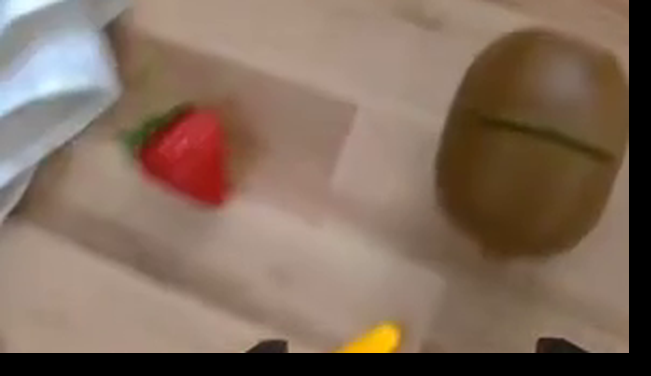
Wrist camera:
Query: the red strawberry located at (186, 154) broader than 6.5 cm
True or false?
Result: False.
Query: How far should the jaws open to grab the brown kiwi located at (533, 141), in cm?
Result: 4.9
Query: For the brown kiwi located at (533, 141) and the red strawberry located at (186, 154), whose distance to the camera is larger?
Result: red strawberry
